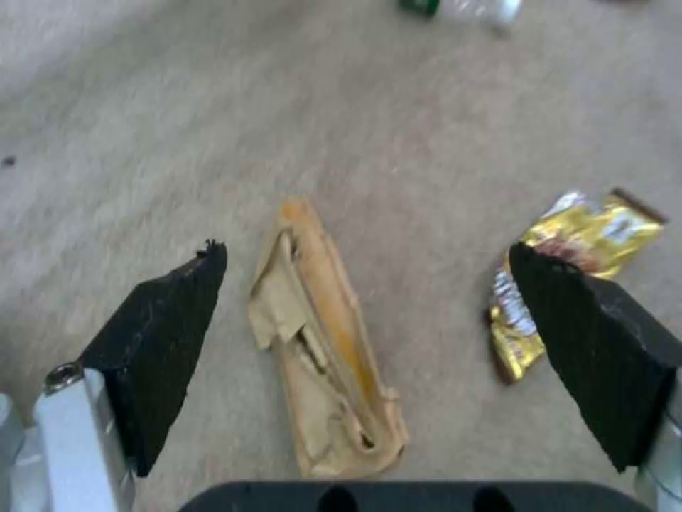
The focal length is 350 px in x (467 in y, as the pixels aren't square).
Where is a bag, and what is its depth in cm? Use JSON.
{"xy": [327, 341], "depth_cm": 26.1}
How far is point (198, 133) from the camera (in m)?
0.39
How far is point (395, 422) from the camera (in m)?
0.26
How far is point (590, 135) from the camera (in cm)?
41.5
